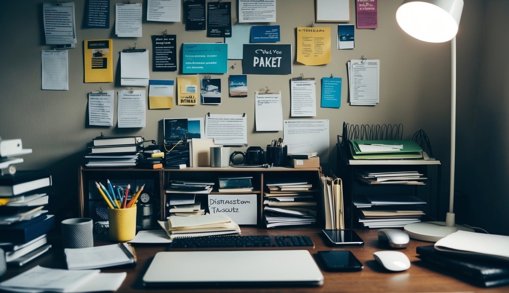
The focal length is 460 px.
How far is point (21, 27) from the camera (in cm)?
133.6
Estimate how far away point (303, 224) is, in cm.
119.9
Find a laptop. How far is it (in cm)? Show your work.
Pixel: (233, 268)
Opposite edges: (147, 269), (317, 268)
Size in the image = √((317 − 147)² + (269 − 268)²) = 170 px
Physical size ≈ 33.5 cm
Distance from the camera = focal length × physical size ÷ size in the image = 460 × 33.5 ÷ 170 = 90.6 cm
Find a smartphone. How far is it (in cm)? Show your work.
Pixel: (339, 261)
Opposite edges: (318, 256), (363, 266)
Size in the image = √((363 − 318)² + (266 − 256)²) = 46 px
Physical size ≈ 9.6 cm
Distance from the camera = focal length × physical size ÷ size in the image = 460 × 9.6 ÷ 46 = 96.0 cm
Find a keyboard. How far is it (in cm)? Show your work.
Pixel: (242, 242)
Opposite edges: (170, 245), (312, 242)
Size in the image = √((312 − 170)² + (245 − 242)²) = 142 px
Physical size ≈ 32.2 cm
Distance from the camera = focal length × physical size ÷ size in the image = 460 × 32.2 ÷ 142 = 104.3 cm
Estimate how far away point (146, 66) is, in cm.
133.9
